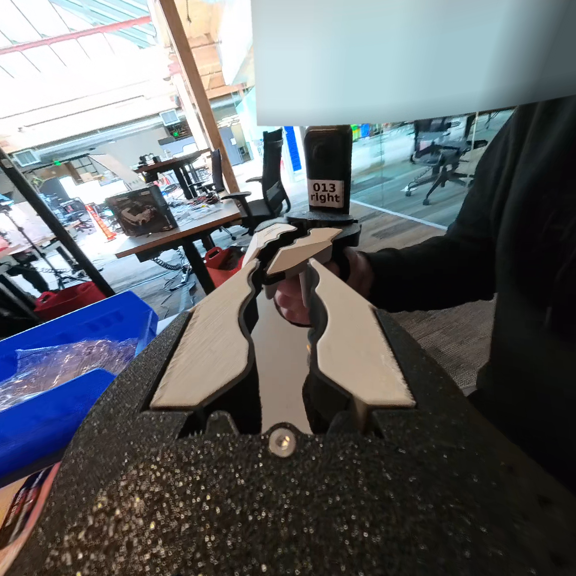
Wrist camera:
Is the spot at x=173, y=467 further back in the scene than the spot at x=84, y=111? No.
Which is at a greater distance from the camera, the spot at x=171, y=126 or the spot at x=553, y=382? The spot at x=171, y=126, by depth.
depth of the spot at x=240, y=179 relative to the spot at x=267, y=179, how much more
Roughly is fine. The gap is 9 ft.
From the camera, how far is the spot at x=188, y=129? Roughly is fine. It's 16 ft away.
